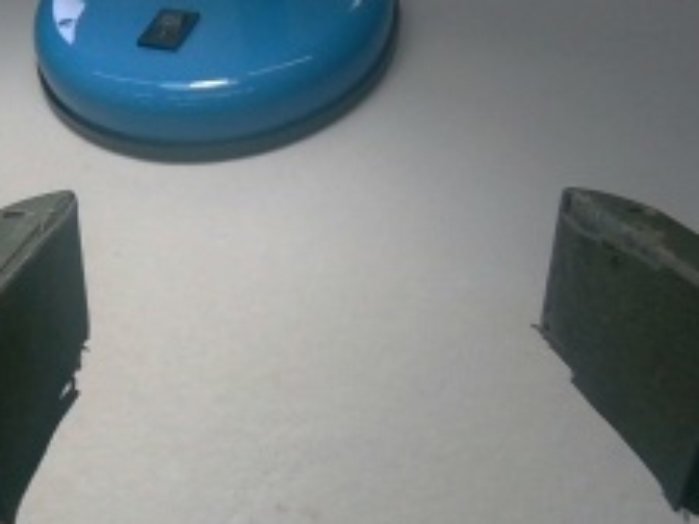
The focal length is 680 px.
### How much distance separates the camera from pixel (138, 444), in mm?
169

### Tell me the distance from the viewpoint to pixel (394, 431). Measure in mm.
172

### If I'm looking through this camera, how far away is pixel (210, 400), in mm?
176

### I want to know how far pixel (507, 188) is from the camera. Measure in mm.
219

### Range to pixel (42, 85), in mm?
251

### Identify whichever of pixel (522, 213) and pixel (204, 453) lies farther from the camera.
pixel (522, 213)

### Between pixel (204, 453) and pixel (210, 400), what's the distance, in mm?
14

